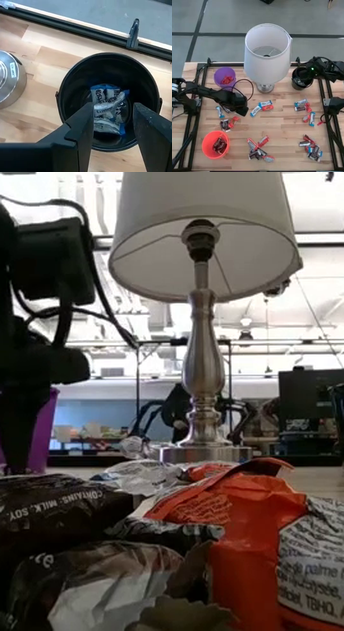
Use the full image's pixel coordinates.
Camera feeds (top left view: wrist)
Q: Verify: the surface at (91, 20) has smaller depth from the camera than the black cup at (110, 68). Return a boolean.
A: false
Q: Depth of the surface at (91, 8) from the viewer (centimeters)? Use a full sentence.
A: The distance from the camera to the surface at (91, 8) is 140.7 cm.
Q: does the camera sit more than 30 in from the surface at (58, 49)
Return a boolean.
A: false
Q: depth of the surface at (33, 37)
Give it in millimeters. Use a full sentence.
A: From where the picture was taken, the surface at (33, 37) is about 393 mm away.
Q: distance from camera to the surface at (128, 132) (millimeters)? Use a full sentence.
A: The depth of the surface at (128, 132) is 276 mm.
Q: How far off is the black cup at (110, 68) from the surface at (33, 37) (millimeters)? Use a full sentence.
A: A string stretched from the surface at (33, 37) to the black cup at (110, 68) would measure 223 mm.
